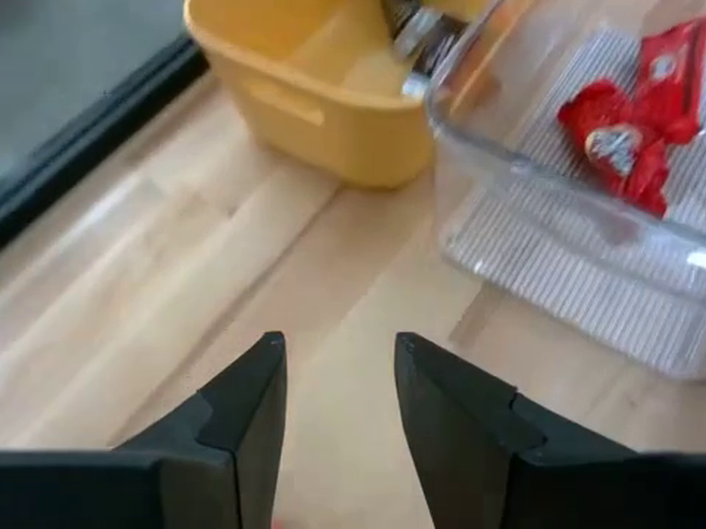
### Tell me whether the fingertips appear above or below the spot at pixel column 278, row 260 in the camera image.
below

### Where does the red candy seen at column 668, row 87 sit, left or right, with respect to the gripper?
right

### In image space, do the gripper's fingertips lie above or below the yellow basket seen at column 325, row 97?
below

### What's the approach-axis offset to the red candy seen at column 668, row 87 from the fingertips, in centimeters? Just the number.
16.9

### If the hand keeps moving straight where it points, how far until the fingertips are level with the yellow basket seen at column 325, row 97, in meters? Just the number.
0.114

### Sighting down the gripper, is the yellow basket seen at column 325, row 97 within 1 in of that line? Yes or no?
no

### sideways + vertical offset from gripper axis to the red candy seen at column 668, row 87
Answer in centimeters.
right 18.3, up 6.0

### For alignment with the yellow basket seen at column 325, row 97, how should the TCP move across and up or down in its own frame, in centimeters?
right 0.1, up 5.5

